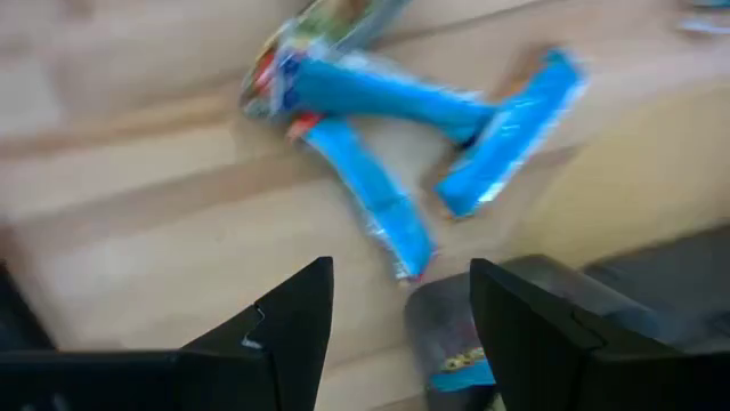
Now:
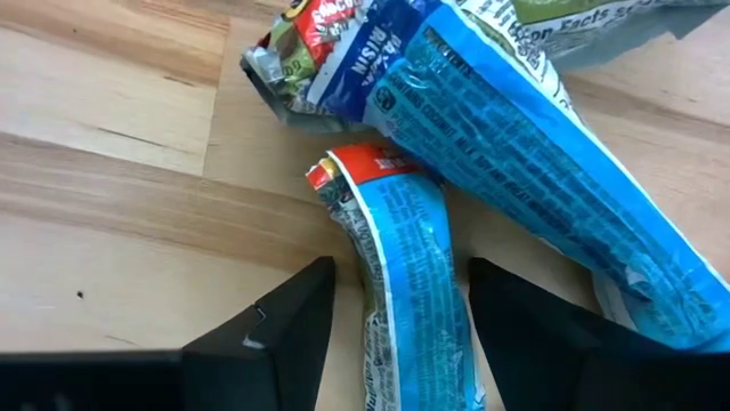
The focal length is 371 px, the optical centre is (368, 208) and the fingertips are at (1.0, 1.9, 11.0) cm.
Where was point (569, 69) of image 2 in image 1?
[373, 35]
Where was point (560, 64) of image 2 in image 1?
[366, 41]
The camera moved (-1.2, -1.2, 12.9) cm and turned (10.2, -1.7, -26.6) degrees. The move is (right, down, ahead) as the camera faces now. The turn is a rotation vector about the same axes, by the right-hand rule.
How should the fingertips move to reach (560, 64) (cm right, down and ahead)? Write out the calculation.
Same point in image 1: (366, 41)
Lens distortion: small
Corrected for the turn = (366, 41) rotated by (-10.2, 1.7, 26.6) degrees = (433, 131)
Parallax in x = 433 − 560 = -127 px
Pixels from centre = 433 − 368 = 65 px
Depth = (focal length × move right − pixels from centre × move ahead) ÷ parallax = (371 × (-1.2) − 65 × 12.9) ÷ (-127) = (-445.2 − 838.5) ÷ (-127) = -1283.7 ÷ (-127) = 10.1 cm
Right of the camera = (x − centre x) × depth ÷ focal length = (560 − 368) × 10.1 ÷ 371 = 5.2 cm
Down from the camera = (y − centre y) × depth ÷ focal length = (64 − 208) × 10.1 ÷ 371 = -3.9 cm
From the fingertips = (right, down, depth) − fingertips = (5.2, -3.9, 10.1) − (1.0, 1.9, 11.0) = (4.2, -5.8, -0.9) cm
Would the fingertips close on that exact spot? no
